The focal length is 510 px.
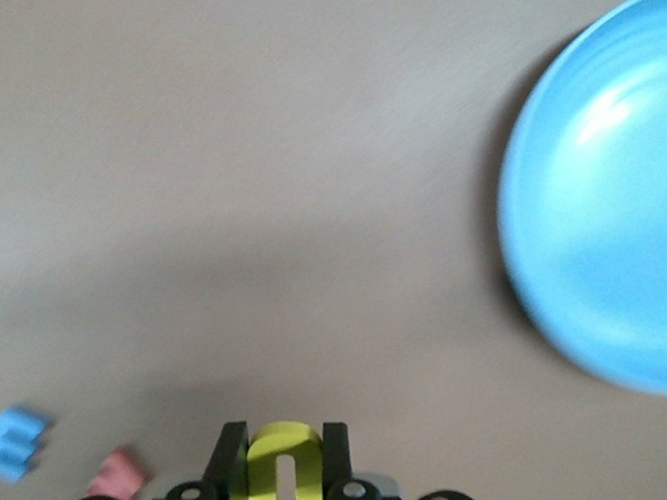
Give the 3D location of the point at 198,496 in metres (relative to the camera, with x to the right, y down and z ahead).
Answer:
(-0.030, 0.056, 0.113)

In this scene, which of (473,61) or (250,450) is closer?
(250,450)

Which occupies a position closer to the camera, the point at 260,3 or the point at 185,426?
the point at 260,3

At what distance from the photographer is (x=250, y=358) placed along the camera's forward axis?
274 millimetres

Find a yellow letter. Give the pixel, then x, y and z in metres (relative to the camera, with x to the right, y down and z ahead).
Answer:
[284, 441], at (-0.014, 0.056, 0.148)

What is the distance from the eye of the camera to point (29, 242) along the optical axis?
0.263 meters

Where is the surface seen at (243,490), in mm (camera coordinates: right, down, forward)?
(-26, 70, 145)

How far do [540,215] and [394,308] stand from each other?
88 mm

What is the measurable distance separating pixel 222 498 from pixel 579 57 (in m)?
0.244

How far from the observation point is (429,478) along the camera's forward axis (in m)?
0.286

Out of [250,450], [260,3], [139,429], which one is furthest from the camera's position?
[139,429]

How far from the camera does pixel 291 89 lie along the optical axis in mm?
258

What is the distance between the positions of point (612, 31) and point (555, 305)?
0.440 ft

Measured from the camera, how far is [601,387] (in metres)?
0.282

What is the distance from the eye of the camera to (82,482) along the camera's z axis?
0.918ft

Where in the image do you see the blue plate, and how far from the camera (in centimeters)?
(631, 194), 26.4 centimeters

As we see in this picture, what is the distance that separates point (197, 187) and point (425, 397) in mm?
167

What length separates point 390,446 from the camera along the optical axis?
283 mm

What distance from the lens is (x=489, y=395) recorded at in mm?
281
